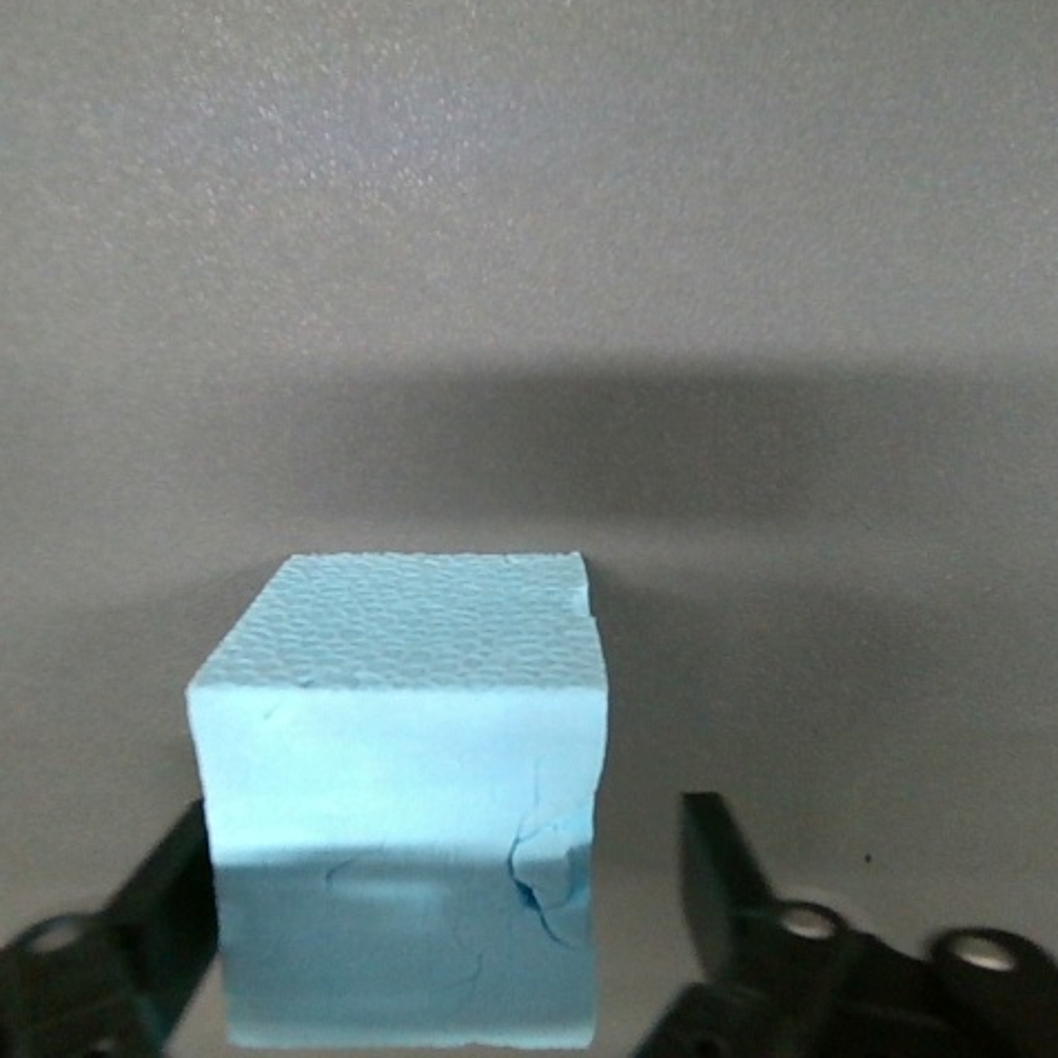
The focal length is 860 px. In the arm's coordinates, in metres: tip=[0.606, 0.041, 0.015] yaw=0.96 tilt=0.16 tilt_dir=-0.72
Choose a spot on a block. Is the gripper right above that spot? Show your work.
Block: pixel (400, 715)
Where the gripper would land: (463, 860)
Offset right in the image ≈ -0.003 m
Offset up in the image ≈ 0.050 m
Image right, in the arm's axes = (cos(yaw), sin(yaw)) = (cos(0.96), sin(0.96)) = (0.574, 0.819)
Image up, in the arm's axes = (-sin(yaw), cos(yaw)) = (-0.819, 0.574)
Move = offset right × image right + offset up × image up = -0.003 × (0.574, 0.819) + 0.050 × (-0.819, 0.574) = (-0.043, 0.026) m
Goal = tip + move = (0.606, 0.041) + (-0.043, 0.026) = (0.563, 0.067) m
Distance to move = √((-0.043)² + 0.026²) = 0.050 m
Lined up (within 0.02 m)? 0.050 ≥ 0.02, so no
